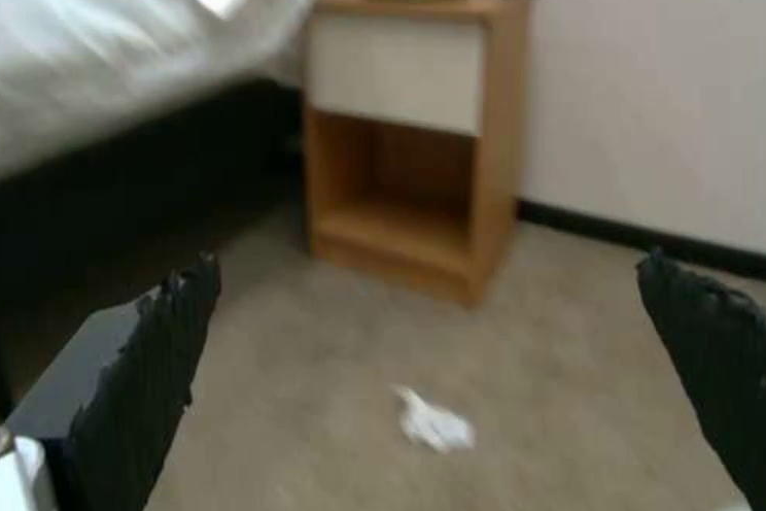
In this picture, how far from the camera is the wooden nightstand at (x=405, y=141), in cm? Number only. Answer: 129.5
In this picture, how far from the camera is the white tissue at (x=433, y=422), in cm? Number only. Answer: 77.0
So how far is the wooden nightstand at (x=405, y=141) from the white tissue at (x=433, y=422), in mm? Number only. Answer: 678
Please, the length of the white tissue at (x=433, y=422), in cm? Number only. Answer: 11.8
